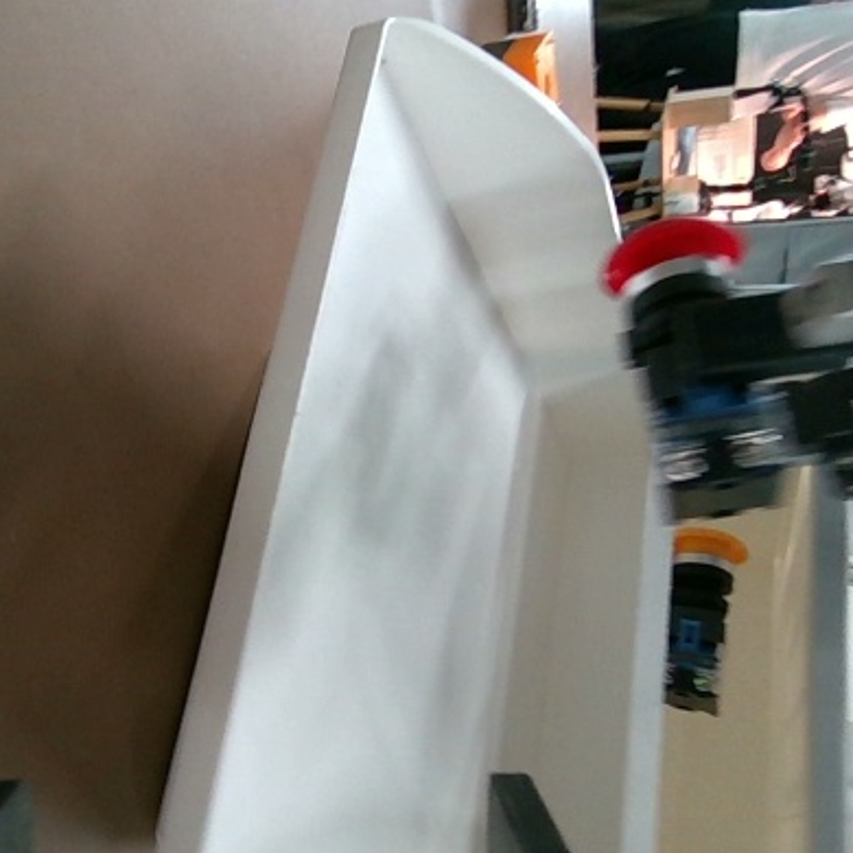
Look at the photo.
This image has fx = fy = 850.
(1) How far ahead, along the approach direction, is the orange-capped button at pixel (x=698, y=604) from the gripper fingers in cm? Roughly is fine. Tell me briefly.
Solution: Roughly 21cm ahead of the tips.
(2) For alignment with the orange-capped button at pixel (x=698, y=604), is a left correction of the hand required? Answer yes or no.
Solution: no
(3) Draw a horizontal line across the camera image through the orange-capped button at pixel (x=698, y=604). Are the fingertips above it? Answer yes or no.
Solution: No.
